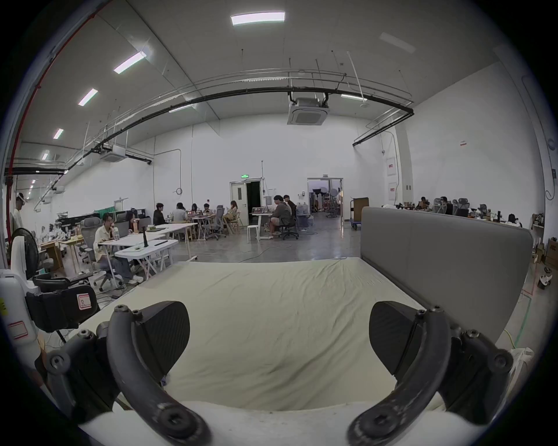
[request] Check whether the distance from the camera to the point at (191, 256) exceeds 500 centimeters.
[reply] no
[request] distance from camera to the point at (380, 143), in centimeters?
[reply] The camera is 693.7 centimeters from the point at (380, 143).
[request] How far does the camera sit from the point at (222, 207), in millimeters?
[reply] 4970 millimeters from the camera.
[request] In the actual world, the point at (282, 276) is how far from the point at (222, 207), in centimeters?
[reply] About 421.9 centimeters apart.
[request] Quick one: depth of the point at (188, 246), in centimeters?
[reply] Its depth is about 293.3 centimeters.
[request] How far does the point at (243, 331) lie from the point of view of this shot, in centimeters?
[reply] About 66.1 centimeters from the camera.
